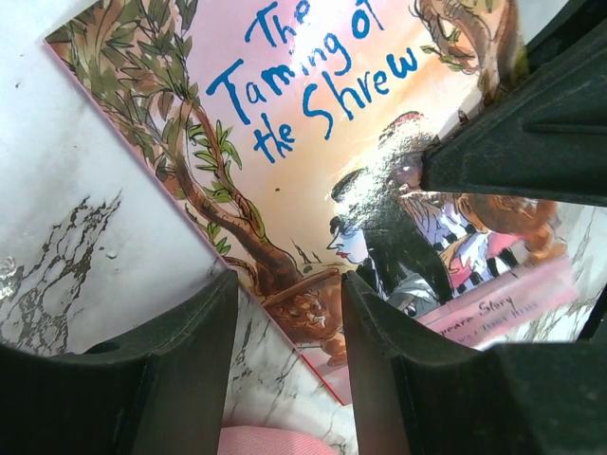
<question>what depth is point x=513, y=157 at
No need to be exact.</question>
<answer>5 in</answer>
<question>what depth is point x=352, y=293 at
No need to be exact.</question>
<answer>5 in</answer>
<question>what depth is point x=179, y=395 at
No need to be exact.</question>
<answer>3 in</answer>
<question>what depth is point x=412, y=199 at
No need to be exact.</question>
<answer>6 in</answer>
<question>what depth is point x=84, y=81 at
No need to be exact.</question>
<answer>4 in</answer>
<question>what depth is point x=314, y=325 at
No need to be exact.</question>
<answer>7 in</answer>
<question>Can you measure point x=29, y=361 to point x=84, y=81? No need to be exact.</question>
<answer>4 in</answer>
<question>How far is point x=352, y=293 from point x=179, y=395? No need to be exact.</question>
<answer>2 in</answer>
